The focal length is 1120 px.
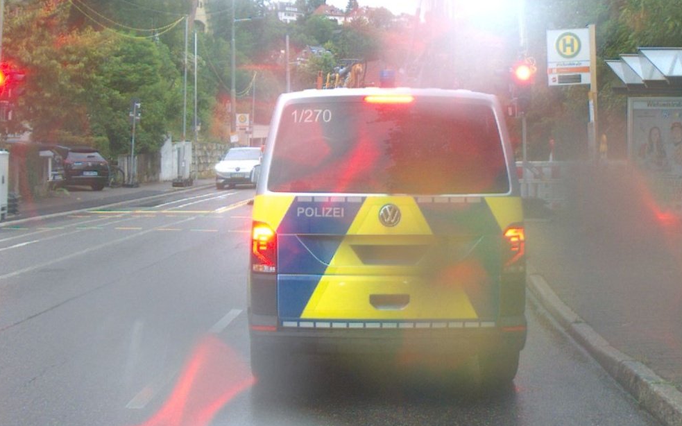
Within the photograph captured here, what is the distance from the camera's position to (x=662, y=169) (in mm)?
18940

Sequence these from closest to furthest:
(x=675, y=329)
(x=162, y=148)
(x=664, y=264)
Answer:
(x=675, y=329), (x=664, y=264), (x=162, y=148)

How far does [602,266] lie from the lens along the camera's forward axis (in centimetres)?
1413

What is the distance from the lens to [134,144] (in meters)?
40.3

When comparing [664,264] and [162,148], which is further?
[162,148]

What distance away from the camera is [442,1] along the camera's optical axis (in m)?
57.7

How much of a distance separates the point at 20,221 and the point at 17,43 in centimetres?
722

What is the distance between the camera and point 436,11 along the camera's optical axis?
186 ft

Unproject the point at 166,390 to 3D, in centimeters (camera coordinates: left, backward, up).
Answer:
(114, -742, -110)

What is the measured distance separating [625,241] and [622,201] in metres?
5.51

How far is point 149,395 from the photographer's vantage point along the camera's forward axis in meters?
7.26

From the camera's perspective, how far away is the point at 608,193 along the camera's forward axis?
75.1 ft

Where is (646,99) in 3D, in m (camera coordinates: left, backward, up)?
(-5.21, -18.89, 1.84)

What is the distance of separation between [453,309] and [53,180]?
2694 centimetres

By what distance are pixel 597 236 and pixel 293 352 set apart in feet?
38.8

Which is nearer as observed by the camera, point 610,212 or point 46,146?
point 610,212

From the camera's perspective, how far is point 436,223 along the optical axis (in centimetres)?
702

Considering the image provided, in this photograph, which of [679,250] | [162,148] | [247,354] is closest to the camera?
[247,354]

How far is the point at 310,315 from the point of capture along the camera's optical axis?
702cm

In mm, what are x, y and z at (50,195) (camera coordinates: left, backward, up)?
(8280, -32098, 496)

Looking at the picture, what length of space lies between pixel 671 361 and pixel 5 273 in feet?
28.7

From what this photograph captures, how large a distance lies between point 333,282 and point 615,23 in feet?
69.2
